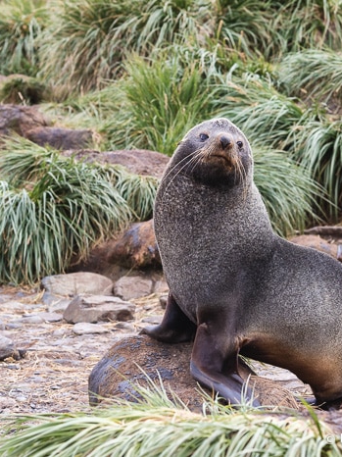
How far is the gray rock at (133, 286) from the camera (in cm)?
1401.6
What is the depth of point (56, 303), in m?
13.492
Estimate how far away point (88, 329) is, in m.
11.852
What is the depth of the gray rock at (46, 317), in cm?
1258.6
